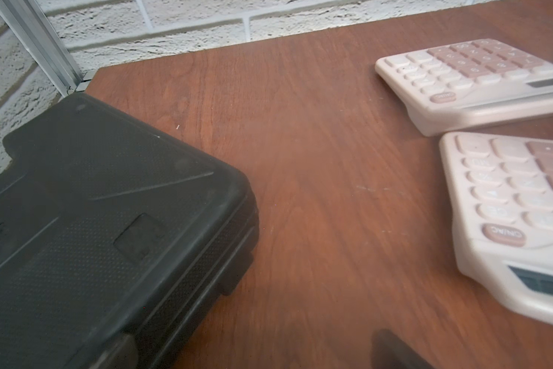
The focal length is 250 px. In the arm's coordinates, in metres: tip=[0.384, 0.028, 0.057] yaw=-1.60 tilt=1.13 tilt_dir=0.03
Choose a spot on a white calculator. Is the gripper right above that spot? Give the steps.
White calculator: at (473, 83)
Going straight down, the gripper lands at: (267, 359)
Offset right in the image ≈ 0.178 m
Offset up in the image ≈ 0.176 m
Image right, in the arm's axes = (cos(yaw), sin(yaw)) = (cos(-1.60), sin(-1.60)) = (-0.029, -1.000)
Image up, in the arm's axes = (-sin(yaw), cos(yaw)) = (1.000, -0.029)
Move = offset right * image right + offset up * image up = 0.178 * (-0.029, -1.000) + 0.176 * (1.000, -0.029) = (0.171, -0.183) m
New position = tip + move = (0.384, 0.028) + (0.171, -0.183) = (0.555, -0.155) m
Distance to move = sqrt(0.171^2 + (-0.183)^2) = 0.250 m
Lined up (within 0.02 m)? 0.250 >= 0.02, so no
